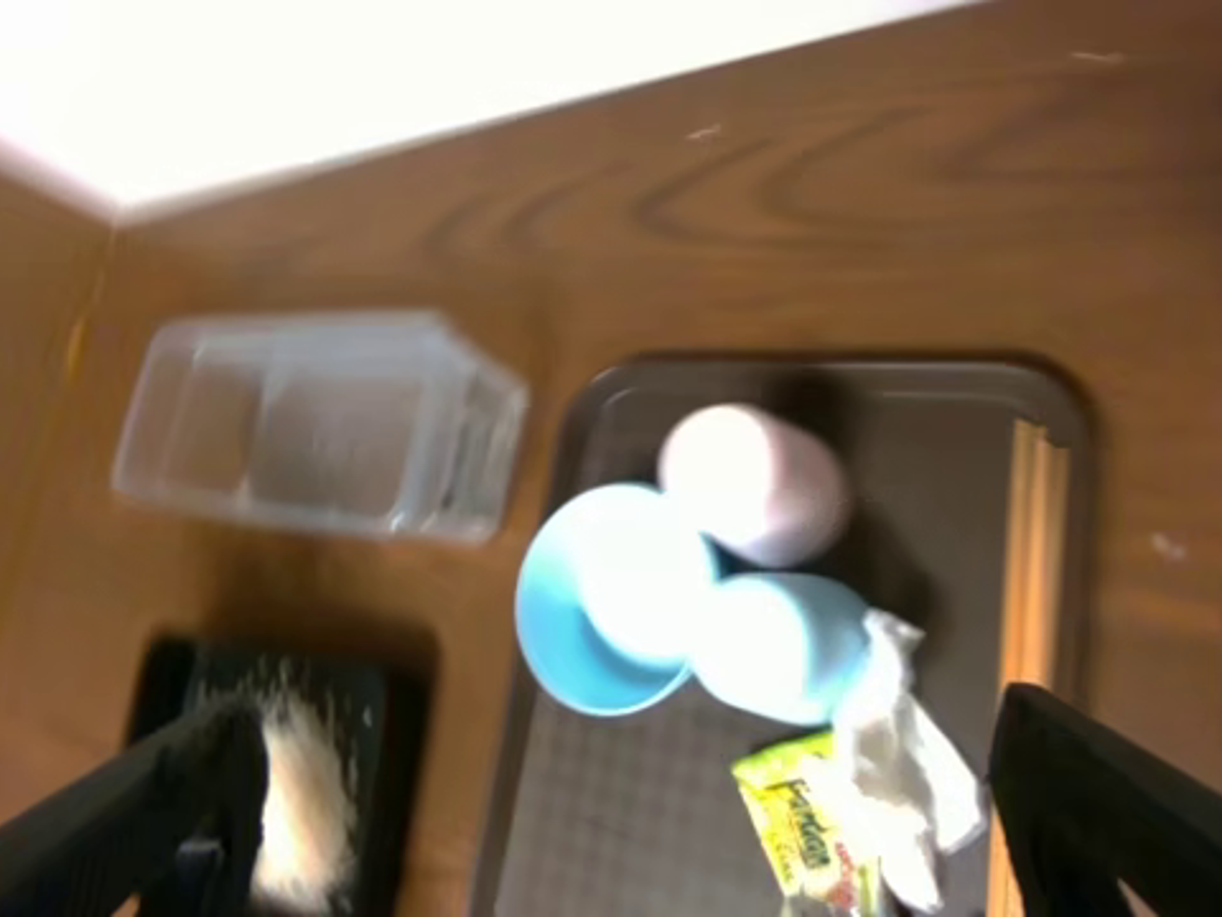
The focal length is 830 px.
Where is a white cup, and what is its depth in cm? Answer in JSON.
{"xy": [754, 482], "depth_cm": 37.3}
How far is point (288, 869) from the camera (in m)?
0.560
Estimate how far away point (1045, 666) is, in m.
0.364
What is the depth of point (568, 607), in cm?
47.9
